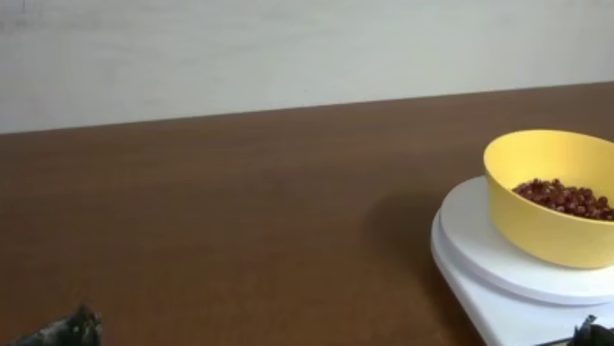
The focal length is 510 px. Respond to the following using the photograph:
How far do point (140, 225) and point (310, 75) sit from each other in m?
0.291

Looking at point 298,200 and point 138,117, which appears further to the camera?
point 138,117

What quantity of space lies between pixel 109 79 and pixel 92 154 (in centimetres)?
9.5

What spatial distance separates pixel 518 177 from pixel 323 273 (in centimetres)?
16.6

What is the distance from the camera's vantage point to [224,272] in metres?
0.375

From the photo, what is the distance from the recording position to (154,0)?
1.800ft

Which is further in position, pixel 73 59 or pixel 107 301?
pixel 73 59

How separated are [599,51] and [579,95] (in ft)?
0.253

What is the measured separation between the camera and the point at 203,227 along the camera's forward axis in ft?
1.391

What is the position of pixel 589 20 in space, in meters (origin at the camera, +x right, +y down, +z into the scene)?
(0.382, -0.205, 0.650)

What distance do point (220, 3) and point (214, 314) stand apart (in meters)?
0.360

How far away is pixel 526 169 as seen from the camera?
1.236 ft

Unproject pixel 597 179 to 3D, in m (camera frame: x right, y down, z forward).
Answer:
(0.219, 0.005, 0.363)

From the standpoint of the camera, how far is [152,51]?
0.575 metres

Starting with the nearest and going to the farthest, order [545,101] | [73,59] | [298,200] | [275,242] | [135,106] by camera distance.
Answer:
[275,242] < [298,200] < [73,59] < [135,106] < [545,101]

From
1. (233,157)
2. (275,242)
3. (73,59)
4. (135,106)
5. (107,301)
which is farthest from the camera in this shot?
(135,106)

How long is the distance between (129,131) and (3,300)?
10.49 inches

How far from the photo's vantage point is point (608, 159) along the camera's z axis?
35.5 cm

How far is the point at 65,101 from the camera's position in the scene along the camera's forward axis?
0.585 metres

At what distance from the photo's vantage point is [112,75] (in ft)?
1.902

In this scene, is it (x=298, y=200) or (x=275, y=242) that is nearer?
(x=275, y=242)

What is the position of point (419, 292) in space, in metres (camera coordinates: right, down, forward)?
(0.079, 0.084, 0.348)

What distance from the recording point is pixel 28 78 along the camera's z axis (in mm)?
565
